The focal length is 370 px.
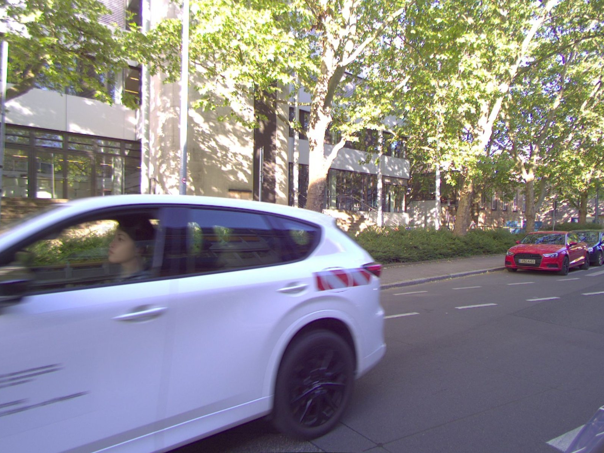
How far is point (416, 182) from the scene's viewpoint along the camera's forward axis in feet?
145

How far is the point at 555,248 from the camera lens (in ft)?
38.9

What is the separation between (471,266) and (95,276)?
1254 cm

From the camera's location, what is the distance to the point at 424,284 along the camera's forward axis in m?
9.96

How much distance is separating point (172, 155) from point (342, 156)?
15420 mm

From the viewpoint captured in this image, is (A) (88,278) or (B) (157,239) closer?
(B) (157,239)

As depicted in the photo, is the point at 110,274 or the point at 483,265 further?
the point at 483,265

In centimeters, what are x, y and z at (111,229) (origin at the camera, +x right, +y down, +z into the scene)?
(-103, 2, 206)

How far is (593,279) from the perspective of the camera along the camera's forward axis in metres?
10.3

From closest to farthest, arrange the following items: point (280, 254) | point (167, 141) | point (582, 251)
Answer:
1. point (280, 254)
2. point (582, 251)
3. point (167, 141)

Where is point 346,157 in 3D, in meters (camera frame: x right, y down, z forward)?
(3.55, -5.20, 29.34)

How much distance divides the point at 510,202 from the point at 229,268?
5908 cm

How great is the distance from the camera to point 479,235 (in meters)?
17.3

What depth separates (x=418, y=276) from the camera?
35.1 ft

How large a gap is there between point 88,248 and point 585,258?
15967 mm

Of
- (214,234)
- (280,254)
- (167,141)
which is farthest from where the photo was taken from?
(167,141)

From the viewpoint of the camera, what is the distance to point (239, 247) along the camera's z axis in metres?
4.02

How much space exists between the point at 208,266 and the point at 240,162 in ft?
48.6

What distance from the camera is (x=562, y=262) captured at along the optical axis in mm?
11703

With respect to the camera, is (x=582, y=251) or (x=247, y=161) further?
(x=247, y=161)

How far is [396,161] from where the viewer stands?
33242mm

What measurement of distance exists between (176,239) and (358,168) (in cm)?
2842

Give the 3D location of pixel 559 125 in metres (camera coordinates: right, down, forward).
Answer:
(20.53, -7.76, 29.30)
